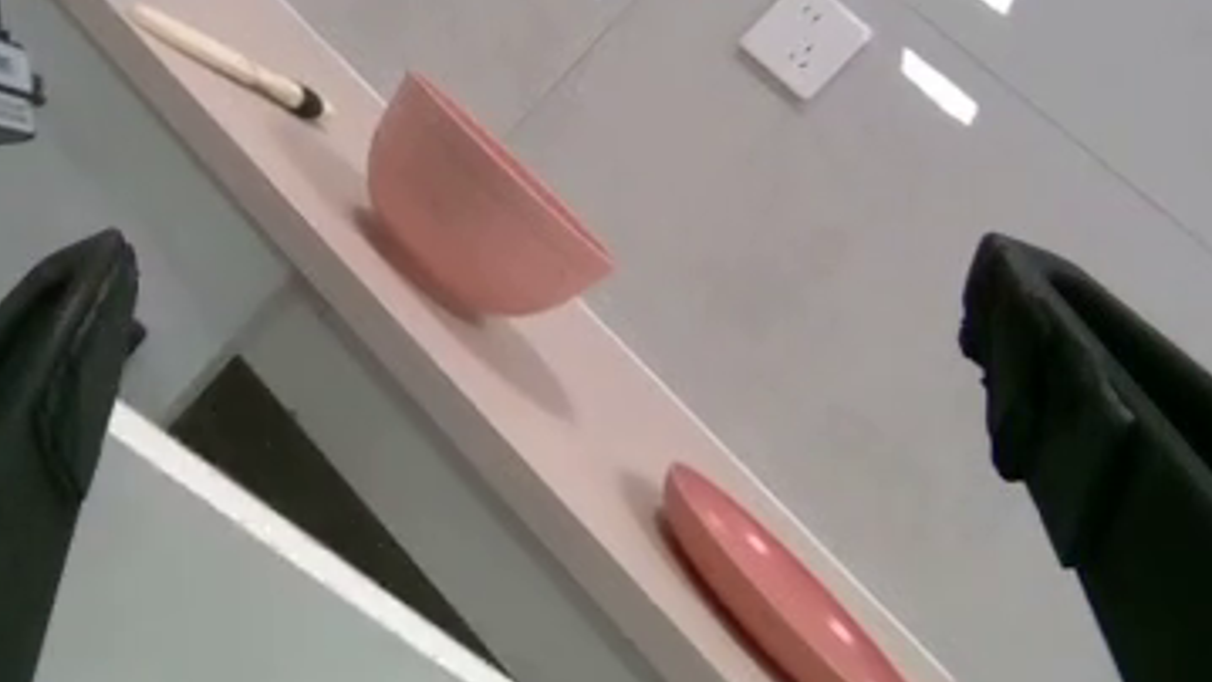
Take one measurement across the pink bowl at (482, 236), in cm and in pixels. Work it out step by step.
Real size ≈ 12.4 cm
Edges: (376, 130), (553, 306)
Size in pixels = √((553 − 376)² + (306 − 130)²) = 250 px
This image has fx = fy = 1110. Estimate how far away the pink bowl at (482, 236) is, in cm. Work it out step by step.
Depth = focal length × real size / size in pixels = 1110 × 12.4 / 250 = 55.1 cm
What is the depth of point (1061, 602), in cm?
90.4
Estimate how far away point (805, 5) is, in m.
1.018
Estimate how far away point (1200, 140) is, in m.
0.890
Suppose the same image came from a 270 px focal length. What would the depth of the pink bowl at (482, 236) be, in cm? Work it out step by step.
Depth = focal length × real size / size in pixels = 270 × 12.4 / 250 = 13.4 cm
